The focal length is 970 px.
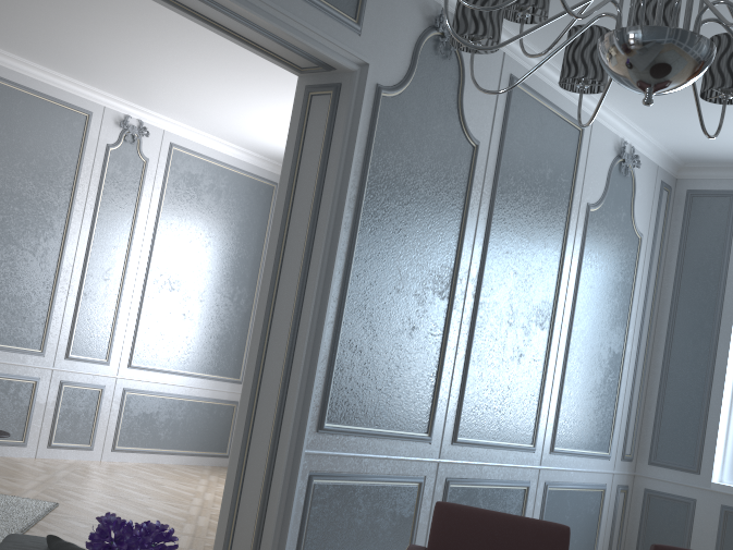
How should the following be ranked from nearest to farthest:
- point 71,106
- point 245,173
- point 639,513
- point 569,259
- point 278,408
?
1. point 278,408
2. point 569,259
3. point 639,513
4. point 71,106
5. point 245,173

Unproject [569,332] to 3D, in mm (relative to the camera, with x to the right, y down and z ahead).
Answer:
(1146, 327, 5485)

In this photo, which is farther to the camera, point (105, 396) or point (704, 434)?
point (105, 396)

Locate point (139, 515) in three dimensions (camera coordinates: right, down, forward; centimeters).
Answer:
(-129, 137, 544)

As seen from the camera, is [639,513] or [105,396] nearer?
[639,513]

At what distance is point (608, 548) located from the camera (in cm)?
614

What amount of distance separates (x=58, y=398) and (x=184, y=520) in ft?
6.72

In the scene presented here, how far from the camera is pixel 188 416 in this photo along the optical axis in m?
8.12

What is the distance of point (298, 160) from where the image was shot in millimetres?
3986

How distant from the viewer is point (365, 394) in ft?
13.3

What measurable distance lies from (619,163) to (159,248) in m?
3.74

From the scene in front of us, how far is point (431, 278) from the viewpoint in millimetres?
4388

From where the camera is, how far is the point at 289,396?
379 cm

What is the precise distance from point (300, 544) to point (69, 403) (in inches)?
154

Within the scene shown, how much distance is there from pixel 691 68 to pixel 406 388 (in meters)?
2.59

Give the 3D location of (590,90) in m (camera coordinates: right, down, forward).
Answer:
(0.57, -0.47, 2.47)

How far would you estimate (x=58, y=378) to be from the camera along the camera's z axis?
7.09 metres

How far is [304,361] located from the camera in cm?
378

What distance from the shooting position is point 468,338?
467cm

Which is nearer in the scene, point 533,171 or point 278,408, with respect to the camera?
point 278,408

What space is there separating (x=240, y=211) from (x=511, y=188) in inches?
157

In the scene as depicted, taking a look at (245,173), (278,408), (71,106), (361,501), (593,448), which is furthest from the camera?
(245,173)

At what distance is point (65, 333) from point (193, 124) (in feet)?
6.39
